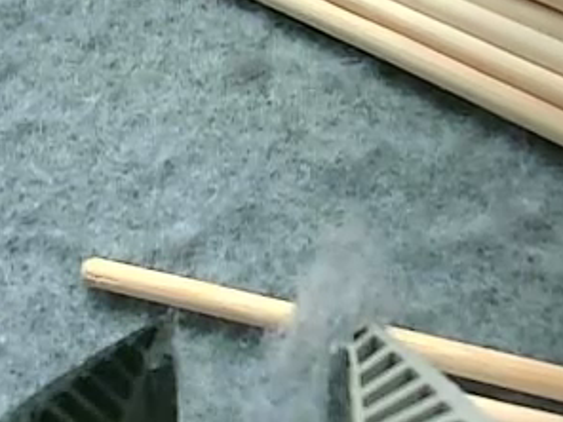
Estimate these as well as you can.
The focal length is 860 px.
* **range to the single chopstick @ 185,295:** 16.1cm
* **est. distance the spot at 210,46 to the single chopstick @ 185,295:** 5.4cm
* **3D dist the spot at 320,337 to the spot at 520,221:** 4.2cm
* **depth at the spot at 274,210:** 16.8cm
